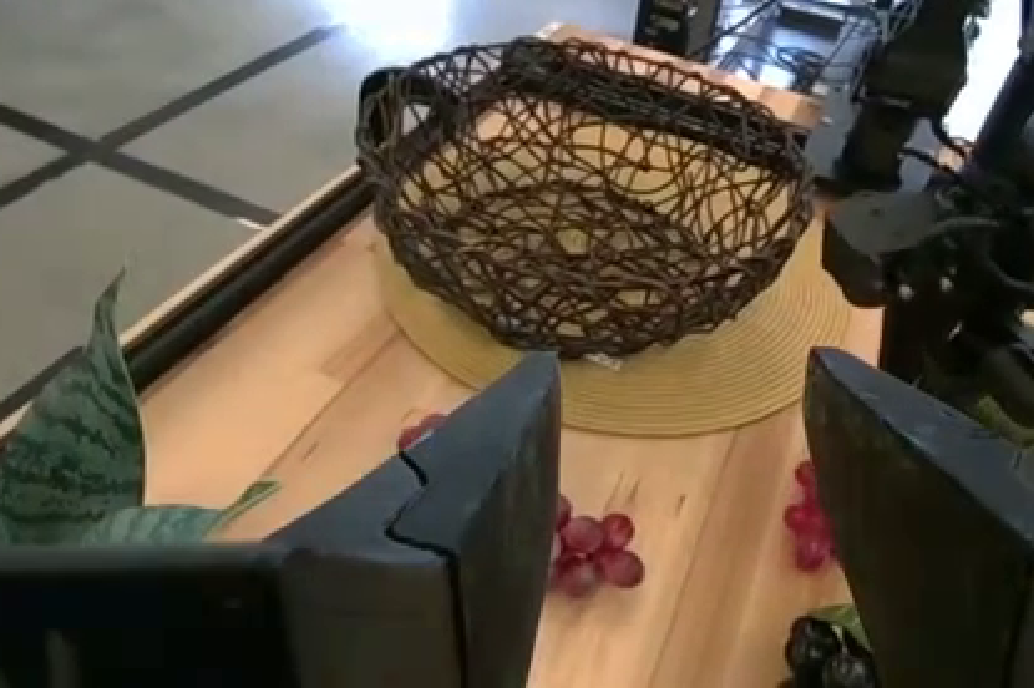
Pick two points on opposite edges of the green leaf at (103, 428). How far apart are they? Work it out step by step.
Real size ≈ 3.4 cm
Edges: (44, 390), (142, 453)
Size in the image = √((142 − 44)² + (453 − 390)²) = 117 px
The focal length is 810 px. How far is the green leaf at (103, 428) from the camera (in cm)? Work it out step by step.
Distance from the camera = focal length × real size / size in the image = 810 × 3.4 / 117 = 23.5 cm
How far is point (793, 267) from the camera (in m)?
0.653
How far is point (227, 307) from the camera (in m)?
0.517
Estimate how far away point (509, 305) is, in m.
0.480
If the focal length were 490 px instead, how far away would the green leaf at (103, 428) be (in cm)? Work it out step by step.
Distance from the camera = focal length × real size / size in the image = 490 × 3.4 / 117 = 14.2 cm
